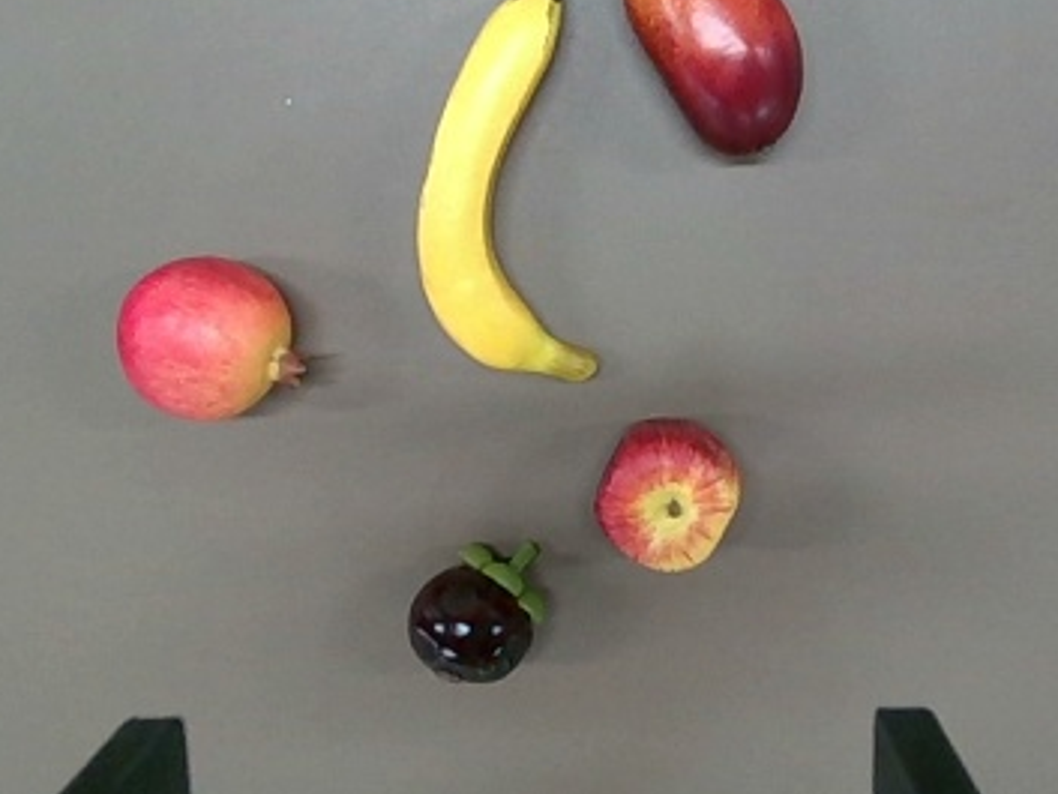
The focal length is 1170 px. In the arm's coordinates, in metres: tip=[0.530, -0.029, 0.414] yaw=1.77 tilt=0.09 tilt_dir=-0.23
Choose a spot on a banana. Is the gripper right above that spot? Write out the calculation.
Banana: at (472, 295)
Where the gripper would land: (622, 283)
Error right in the image ≈ -0.070 m
Error up in the image ≈ 0.001 m
Image right, in the arm's axes = (cos(yaw), sin(yaw)) = (cos(1.77), sin(1.77)) = (-0.198, 0.980)
Image up, in the arm's axes = (-sin(yaw), cos(yaw)) = (-0.980, -0.198)
Move = error right × image right + error up × image up = -0.070 × (-0.198, 0.980) + 0.001 × (-0.980, -0.198) = (0.013, -0.069) m
Goal = tip + move = (0.530, -0.029) + (0.013, -0.069) = (0.543, -0.098) m
Distance to move = √(0.013² + (-0.069)²) = 0.070 m
Lined up (within 0.02 m)? 0.070 ≥ 0.02, so no
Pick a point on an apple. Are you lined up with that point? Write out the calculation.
Apple: at (672, 483)
Where the gripper would land: (622, 283)
Error right in the image ≈ 0.023 m
Error up in the image ≈ -0.084 m
Image right, in the arm's axes = (cos(yaw), sin(yaw)) = (cos(1.77), sin(1.77)) = (-0.198, 0.980)
Image up, in the arm's axes = (-sin(yaw), cos(yaw)) = (-0.980, -0.198)
Move = error right × image right + error up × image up = 0.023 × (-0.198, 0.980) + (-0.084) × (-0.980, -0.198) = (0.078, 0.039) m
Goal = tip + move = (0.530, -0.029) + (0.078, 0.039) = (0.608, 0.010) m
Distance to move = √(0.078² + 0.039²) = 0.087 m
Lined up (within 0.02 m)? 0.087 ≥ 0.02, so no
